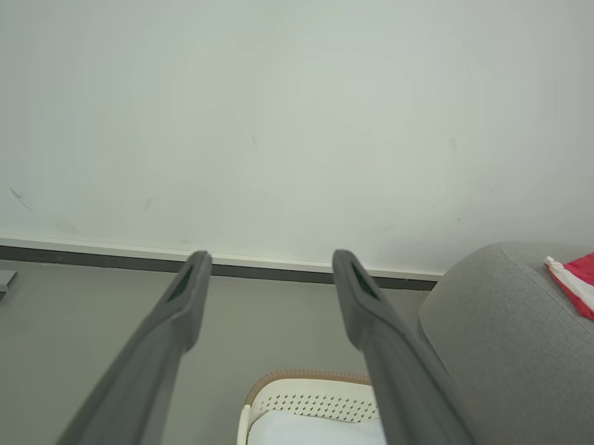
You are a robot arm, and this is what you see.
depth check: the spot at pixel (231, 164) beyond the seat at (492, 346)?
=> yes
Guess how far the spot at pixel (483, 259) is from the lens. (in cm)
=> roughly 57.4 cm
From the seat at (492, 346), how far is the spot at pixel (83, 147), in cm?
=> roughly 80.7 cm
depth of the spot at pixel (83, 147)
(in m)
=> roughly 0.546 m
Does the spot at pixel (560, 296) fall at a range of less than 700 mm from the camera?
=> yes
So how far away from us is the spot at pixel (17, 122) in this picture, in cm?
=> roughly 49.8 cm
